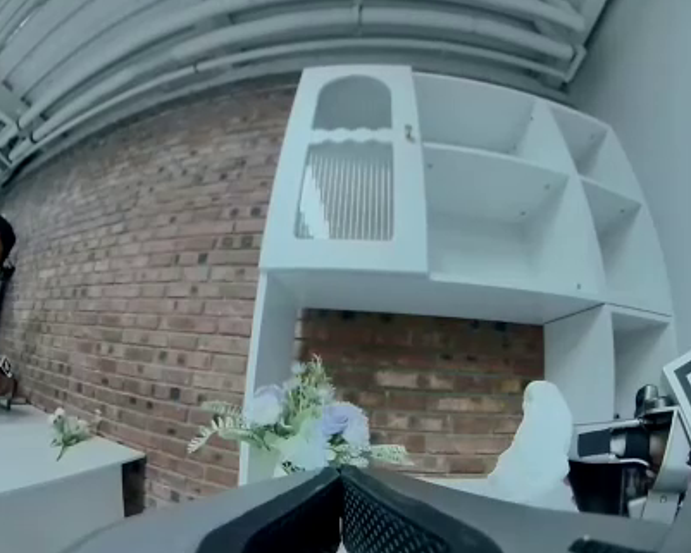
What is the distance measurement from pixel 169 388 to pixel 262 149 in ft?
3.110

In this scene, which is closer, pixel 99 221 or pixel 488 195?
pixel 488 195

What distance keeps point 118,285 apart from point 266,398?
983 mm

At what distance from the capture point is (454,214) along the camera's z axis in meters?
0.760

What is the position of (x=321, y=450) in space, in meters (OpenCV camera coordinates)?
(-0.025, 0.189, 0.241)

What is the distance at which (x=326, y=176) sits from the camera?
0.527m

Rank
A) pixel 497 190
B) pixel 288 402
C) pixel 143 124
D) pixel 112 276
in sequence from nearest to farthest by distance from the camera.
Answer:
pixel 288 402
pixel 497 190
pixel 112 276
pixel 143 124

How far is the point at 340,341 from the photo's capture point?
2.298 feet

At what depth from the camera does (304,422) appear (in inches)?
10.40

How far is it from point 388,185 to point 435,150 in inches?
6.48

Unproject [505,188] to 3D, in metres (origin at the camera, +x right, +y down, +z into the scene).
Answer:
(0.408, -0.240, 0.628)

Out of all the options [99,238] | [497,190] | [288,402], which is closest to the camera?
[288,402]

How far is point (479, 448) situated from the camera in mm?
570

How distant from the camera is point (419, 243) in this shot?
0.448 meters

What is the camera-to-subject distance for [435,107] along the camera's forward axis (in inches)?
29.36

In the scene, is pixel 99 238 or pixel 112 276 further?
pixel 99 238

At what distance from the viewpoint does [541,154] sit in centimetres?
65.2

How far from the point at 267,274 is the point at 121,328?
0.761 m

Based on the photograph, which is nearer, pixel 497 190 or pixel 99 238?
pixel 497 190

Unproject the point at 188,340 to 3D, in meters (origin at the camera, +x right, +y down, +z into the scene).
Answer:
(-0.501, 0.186, 0.727)

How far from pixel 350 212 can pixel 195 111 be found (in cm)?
127.5

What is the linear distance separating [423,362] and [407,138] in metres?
0.547

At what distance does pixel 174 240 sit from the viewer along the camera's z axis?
2.853ft
